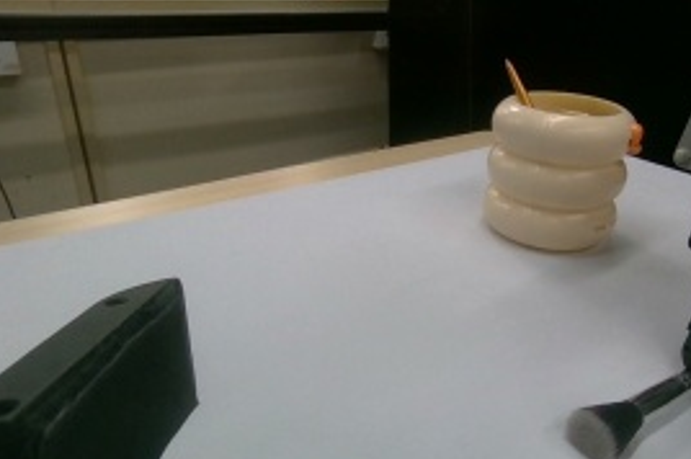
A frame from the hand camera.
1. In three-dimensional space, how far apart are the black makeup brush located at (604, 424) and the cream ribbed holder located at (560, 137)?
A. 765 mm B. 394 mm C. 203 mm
C
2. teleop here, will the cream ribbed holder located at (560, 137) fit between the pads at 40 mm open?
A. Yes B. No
B
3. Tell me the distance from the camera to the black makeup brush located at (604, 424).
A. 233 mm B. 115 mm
A
